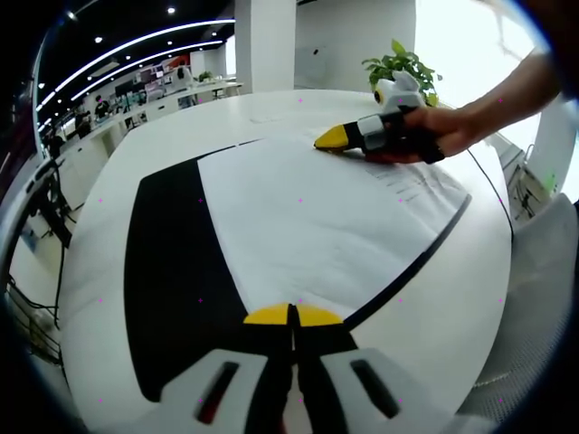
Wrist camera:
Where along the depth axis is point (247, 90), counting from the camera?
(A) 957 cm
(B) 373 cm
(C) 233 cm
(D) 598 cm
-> C
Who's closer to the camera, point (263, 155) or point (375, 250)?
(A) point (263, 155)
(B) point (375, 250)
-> B
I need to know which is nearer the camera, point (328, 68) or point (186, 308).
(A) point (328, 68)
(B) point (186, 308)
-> B
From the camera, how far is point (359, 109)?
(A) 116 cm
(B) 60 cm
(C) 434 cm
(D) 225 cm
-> B
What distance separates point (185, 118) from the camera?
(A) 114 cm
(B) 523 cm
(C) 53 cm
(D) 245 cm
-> C
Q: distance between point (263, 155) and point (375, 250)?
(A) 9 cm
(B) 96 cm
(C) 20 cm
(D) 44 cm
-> C
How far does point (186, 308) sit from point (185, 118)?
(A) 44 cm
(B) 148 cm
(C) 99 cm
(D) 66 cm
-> D
